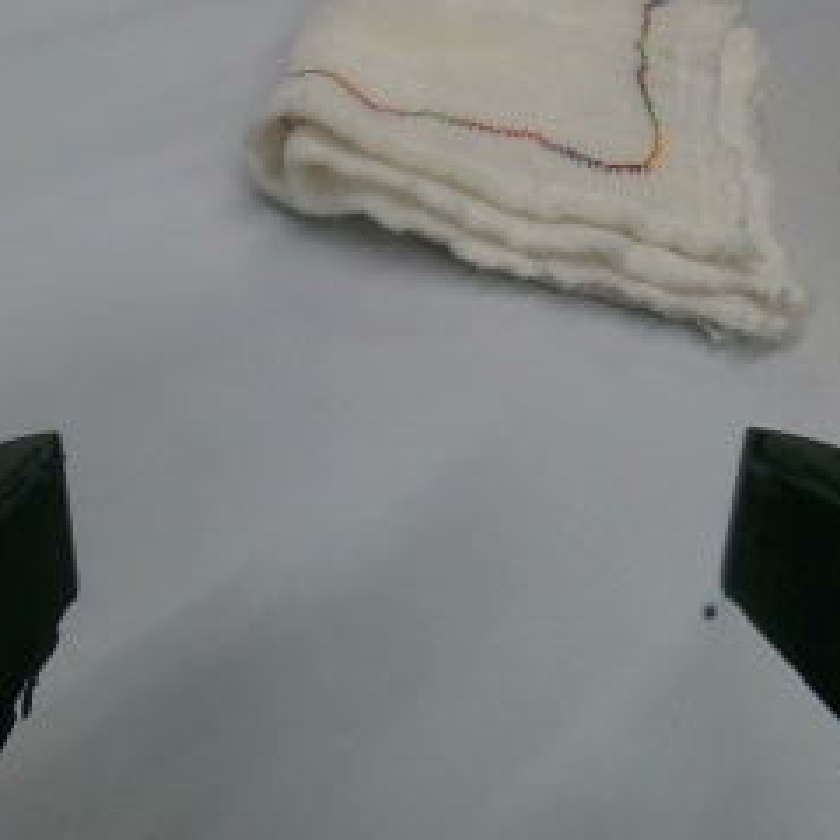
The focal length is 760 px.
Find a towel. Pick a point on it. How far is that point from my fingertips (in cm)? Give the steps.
Where the fingertips would meet: pixel (384, 470), depth ≈ 11.4 cm
Towel: pixel (526, 131), depth ≈ 20.4 cm
Ahead = object depth - fingertip depth = 20.4 - 11.4 = 9.0 cm
Right of the fingertips ≈ 4.6 cm
Down from the fingertips ≈ -8.6 cm
Total distance = √(ahead² + right² + down²) = √(9.0² + 4.6² + (-8.6)²) = 13.3 cm
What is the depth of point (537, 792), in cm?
12.1
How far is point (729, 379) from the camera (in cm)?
17.9
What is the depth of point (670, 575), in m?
0.146
